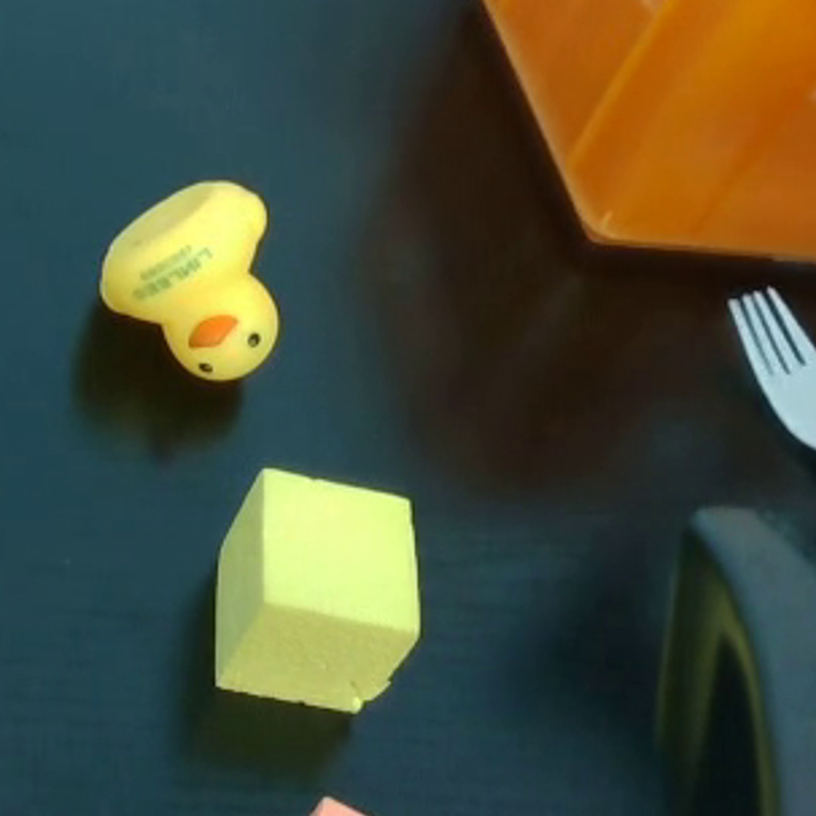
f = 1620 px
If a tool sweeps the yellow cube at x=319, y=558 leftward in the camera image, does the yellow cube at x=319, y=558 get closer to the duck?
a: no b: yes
b: yes
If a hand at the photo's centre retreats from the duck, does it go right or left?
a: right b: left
a: right
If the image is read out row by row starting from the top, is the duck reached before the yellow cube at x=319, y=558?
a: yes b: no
a: yes
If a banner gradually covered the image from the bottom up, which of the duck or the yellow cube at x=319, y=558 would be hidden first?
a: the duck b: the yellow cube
b: the yellow cube
